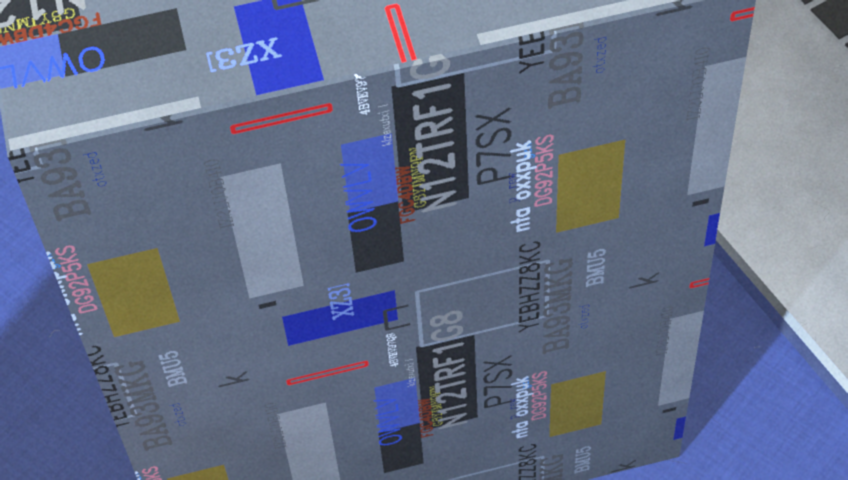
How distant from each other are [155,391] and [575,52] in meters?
0.143

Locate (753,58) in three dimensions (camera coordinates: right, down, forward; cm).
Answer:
(11.5, -6.3, 62.7)

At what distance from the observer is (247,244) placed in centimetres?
40.5

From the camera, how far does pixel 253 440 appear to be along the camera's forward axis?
48.0 cm

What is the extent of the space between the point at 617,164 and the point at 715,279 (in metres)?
0.187

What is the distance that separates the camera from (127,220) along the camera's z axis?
38.6 cm

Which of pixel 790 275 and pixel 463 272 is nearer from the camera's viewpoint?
pixel 463 272

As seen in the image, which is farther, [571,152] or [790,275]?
[790,275]

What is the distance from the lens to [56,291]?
23.65 inches

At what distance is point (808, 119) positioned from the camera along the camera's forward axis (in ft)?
2.006

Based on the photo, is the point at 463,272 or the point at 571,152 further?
the point at 463,272

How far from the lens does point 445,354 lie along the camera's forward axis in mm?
468

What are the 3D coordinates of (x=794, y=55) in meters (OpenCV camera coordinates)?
(0.129, -0.064, 0.627)

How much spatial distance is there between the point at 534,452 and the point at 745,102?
16.0 cm

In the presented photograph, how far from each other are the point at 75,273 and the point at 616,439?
0.199m

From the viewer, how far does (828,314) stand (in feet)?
1.868

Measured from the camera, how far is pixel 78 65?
0.370 m

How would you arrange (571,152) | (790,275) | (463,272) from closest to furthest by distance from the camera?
(571,152)
(463,272)
(790,275)

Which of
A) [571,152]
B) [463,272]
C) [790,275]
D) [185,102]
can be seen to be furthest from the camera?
[790,275]

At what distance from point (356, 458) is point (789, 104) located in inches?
8.31

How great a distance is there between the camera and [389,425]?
49.2 centimetres

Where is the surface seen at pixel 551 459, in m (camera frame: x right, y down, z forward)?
(0.038, 0.065, 0.535)

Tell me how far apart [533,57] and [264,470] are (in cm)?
17.1
